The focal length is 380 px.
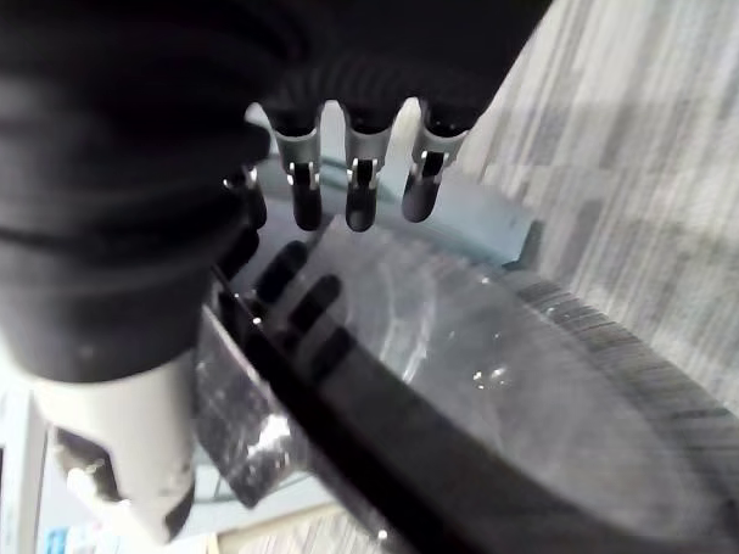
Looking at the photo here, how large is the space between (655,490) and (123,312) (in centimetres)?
22.3

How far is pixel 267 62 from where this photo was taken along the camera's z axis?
0.198 feet

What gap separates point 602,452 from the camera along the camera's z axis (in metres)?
0.186

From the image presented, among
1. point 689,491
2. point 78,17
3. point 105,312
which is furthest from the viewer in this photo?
point 689,491

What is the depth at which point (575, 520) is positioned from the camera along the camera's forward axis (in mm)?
153

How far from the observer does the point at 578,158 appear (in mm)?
746

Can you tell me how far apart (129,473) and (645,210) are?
2.494 feet

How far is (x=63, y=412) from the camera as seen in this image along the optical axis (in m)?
0.074

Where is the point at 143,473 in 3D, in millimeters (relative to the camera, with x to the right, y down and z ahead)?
(-56, 49, 90)

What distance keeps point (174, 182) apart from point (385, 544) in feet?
0.420

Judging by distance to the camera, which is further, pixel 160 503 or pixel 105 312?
pixel 160 503

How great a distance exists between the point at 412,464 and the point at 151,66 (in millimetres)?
154

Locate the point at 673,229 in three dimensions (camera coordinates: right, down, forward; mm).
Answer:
(462, -71, 604)

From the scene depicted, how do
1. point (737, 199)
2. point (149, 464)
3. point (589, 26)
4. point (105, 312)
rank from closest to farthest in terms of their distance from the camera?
point (105, 312)
point (149, 464)
point (737, 199)
point (589, 26)

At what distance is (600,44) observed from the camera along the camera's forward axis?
0.752m

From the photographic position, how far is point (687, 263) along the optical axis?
1.922 ft

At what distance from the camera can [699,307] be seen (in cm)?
56.9

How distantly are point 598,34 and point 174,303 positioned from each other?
94.3 centimetres

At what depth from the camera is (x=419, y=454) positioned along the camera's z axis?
160 millimetres

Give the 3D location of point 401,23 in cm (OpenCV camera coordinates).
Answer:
(0.5, -4.3, 6.8)

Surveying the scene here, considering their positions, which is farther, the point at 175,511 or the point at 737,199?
the point at 737,199

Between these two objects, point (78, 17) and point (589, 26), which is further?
point (589, 26)
